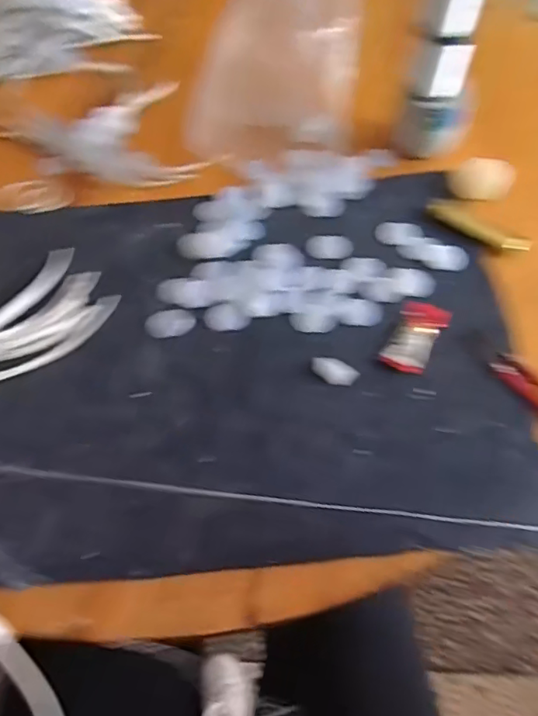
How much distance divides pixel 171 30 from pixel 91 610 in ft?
2.239

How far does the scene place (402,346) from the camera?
0.450m

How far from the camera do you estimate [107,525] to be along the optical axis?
397 millimetres

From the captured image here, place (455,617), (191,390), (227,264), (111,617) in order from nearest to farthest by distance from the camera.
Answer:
1. (111,617)
2. (191,390)
3. (227,264)
4. (455,617)

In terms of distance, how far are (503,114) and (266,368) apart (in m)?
0.383

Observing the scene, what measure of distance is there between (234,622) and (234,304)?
241 millimetres

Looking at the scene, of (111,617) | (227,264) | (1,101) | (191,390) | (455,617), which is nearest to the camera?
(111,617)

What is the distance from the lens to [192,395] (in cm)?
44.1

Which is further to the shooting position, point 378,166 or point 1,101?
point 1,101

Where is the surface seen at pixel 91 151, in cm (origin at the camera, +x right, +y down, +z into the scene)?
(-17.5, -20.4, 56.5)

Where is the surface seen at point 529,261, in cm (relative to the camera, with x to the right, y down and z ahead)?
(22.4, -8.3, 48.4)

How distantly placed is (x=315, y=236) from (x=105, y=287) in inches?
7.53

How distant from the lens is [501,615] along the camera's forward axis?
96.6 centimetres

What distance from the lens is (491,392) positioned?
428mm

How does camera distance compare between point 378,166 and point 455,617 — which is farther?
point 455,617

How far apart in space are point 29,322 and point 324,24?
428 millimetres

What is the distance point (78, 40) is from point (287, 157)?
323mm

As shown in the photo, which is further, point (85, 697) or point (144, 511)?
point (85, 697)

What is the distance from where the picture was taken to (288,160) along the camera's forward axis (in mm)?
572

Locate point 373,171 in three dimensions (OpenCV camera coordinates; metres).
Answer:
(0.101, -0.182, 0.551)

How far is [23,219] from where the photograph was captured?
0.561 m

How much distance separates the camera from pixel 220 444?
16.55 inches

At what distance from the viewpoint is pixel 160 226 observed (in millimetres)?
533
